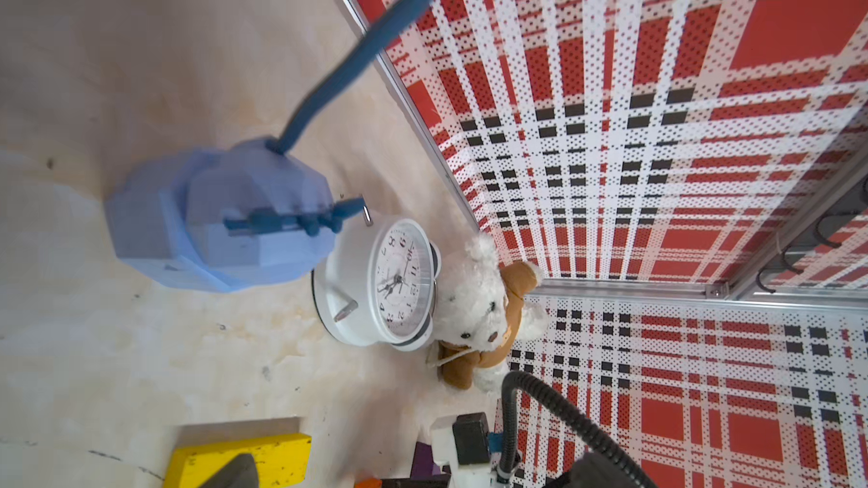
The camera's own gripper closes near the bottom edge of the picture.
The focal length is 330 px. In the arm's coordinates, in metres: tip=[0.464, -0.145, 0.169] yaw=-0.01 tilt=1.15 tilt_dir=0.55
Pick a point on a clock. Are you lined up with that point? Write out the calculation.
Clock: pixel (376, 274)
Spot straight below the gripper: (152, 401)
Gap right in the picture ≈ 0.113 m
Gap up in the picture ≈ 0.065 m
Picture right, in the arm's axes = (cos(yaw), sin(yaw)) = (cos(-0.01), sin(-0.01)) = (1.000, -0.010)
Picture up, in the arm's axes = (-sin(yaw), cos(yaw)) = (0.010, 1.000)
Move = gap right * picture right + gap up * picture up = 0.113 * (1.000, -0.010) + 0.065 * (0.010, 1.000) = (0.114, 0.064) m
New position = tip + move = (0.464, -0.145) + (0.114, 0.064) = (0.578, -0.081) m
Length of the move = sqrt(0.114^2 + 0.064^2) = 0.131 m
Lined up (within 0.02 m)? 0.131 >= 0.02, so no
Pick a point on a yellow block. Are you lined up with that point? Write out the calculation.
Yellow block: pixel (282, 452)
Spot straight below the gripper: (152, 401)
Gap right in the picture ≈ 0.070 m
Gap up in the picture ≈ -0.047 m
Picture right, in the arm's axes = (cos(yaw), sin(yaw)) = (cos(-0.01), sin(-0.01)) = (1.000, -0.010)
Picture up, in the arm's axes = (-sin(yaw), cos(yaw)) = (0.010, 1.000)
Move = gap right * picture right + gap up * picture up = 0.070 * (1.000, -0.010) + (-0.047) * (0.010, 1.000) = (0.070, -0.048) m
New position = tip + move = (0.464, -0.145) + (0.070, -0.048) = (0.534, -0.193) m
Length of the move = sqrt(0.070^2 + (-0.048)^2) = 0.085 m
Lined up (within 0.02 m)? 0.085 >= 0.02, so no
